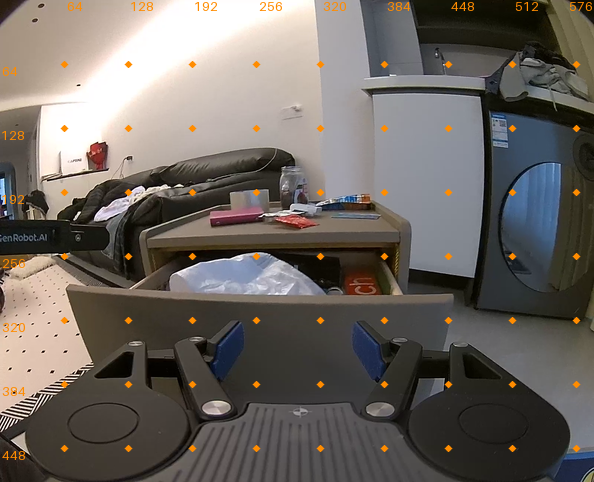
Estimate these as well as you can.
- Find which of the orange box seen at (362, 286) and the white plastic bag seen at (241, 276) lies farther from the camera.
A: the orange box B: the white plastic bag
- A
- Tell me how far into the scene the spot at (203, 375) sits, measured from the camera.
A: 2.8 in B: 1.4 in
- A
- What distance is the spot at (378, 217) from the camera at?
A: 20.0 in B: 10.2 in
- A
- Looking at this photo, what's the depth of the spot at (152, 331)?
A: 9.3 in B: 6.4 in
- A
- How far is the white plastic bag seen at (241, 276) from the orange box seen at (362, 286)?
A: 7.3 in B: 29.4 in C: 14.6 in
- A
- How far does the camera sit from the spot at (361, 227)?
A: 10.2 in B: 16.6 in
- B
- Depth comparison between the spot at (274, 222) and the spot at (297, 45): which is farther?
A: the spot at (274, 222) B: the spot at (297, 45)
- B
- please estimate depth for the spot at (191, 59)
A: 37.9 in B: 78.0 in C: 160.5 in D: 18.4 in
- B
